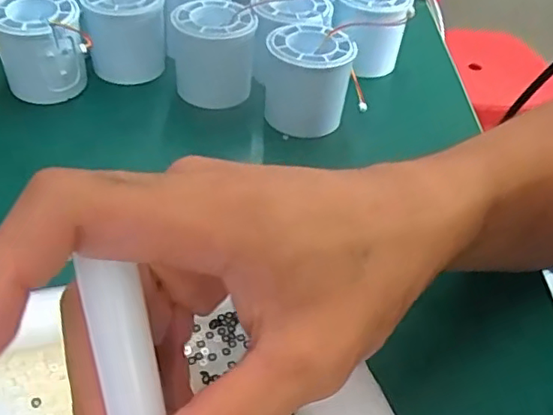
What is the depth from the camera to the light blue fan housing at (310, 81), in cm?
37.8
